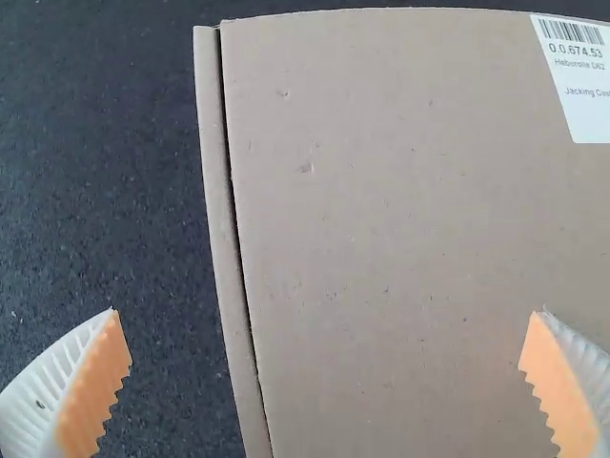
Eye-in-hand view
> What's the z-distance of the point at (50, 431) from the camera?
8.3 centimetres
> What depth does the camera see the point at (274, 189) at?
12.2 centimetres
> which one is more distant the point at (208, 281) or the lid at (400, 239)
the point at (208, 281)
